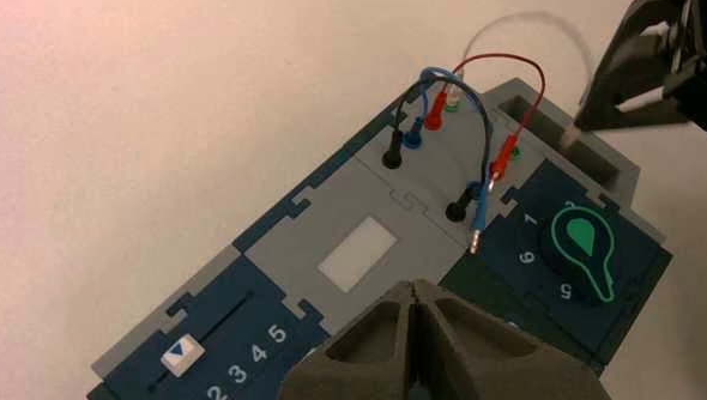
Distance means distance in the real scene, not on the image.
Going straight from point (455, 113) to point (620, 193) covers 0.130 m.
Point (533, 11) and point (223, 353) sit about 0.472 m from each other.
Point (223, 353) sits 0.284 m from the camera.
Judging by eye, point (372, 253) is 0.319 m from the camera.
From the lens, point (448, 168) is about 0.351 m away.
